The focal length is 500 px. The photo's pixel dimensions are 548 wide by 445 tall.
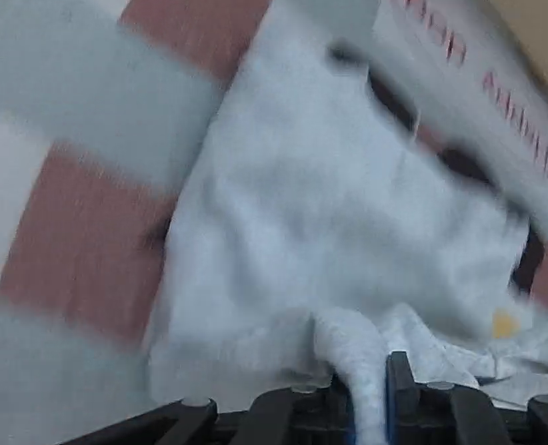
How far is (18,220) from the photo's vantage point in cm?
17.9

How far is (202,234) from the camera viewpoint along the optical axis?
214mm

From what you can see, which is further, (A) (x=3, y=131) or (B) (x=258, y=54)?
(B) (x=258, y=54)

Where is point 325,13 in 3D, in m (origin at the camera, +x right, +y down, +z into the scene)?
(0.027, -0.130, 0.289)

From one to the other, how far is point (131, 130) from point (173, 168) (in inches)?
1.04

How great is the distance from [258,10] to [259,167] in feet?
0.31

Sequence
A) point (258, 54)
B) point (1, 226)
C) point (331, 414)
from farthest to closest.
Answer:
point (258, 54) > point (1, 226) > point (331, 414)

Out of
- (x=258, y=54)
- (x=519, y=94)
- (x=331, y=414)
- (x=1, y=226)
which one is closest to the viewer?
(x=331, y=414)

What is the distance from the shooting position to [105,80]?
0.20 meters

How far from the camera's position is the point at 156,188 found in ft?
0.71

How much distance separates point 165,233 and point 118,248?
0.076 ft

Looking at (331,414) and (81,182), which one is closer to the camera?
(331,414)

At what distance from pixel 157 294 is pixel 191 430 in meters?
0.13

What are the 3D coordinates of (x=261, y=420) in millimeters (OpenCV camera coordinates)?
(-3, 37, 89)

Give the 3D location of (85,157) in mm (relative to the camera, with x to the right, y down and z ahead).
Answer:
(-80, -28, 198)

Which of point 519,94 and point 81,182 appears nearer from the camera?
point 81,182

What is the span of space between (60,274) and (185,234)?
0.06 m

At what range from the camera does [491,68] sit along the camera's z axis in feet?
1.36

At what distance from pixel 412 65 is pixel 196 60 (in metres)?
0.17

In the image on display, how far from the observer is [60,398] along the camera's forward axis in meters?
0.18

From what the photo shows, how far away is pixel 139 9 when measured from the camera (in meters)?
0.22

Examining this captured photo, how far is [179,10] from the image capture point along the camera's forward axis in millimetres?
230

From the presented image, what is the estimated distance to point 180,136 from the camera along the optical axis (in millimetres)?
226
